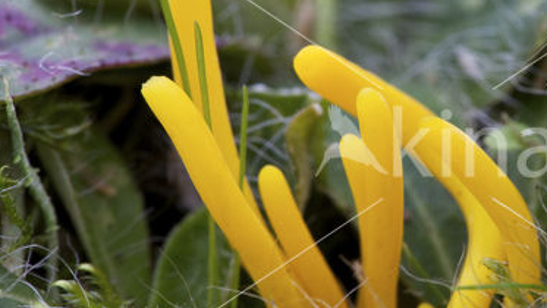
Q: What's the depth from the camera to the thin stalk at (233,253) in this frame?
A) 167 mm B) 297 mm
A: A) 167 mm
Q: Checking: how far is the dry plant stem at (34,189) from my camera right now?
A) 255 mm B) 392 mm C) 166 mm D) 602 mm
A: C) 166 mm
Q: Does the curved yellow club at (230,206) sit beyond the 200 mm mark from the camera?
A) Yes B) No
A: B) No
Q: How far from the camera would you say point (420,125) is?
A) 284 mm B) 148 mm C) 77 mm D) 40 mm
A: B) 148 mm
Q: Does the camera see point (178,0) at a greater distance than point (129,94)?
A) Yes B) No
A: B) No
